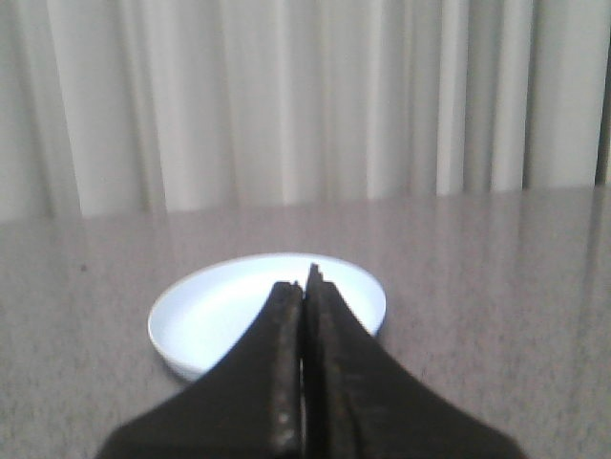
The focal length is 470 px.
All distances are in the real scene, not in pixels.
Find the distance between the spot at (583, 255) and the spot at (387, 428). A rough figure will do.
Estimated: 50 cm.

Find the distance between the spot at (11, 120) and the spot at (59, 339). A rough figure will do.
Estimated: 47 cm.

Find the distance between the spot at (528, 142) and the spot at (533, 130). A rough figure will do.
Estimated: 2 cm.

Along the viewing direction, how far away is the spot at (533, 130)? A rough figure will do.
The camera is 74 cm from the spot at (533, 130).

I'd like to know which is nearer the camera: the spot at (528, 142) or the spot at (387, 428).
The spot at (387, 428) is in front.

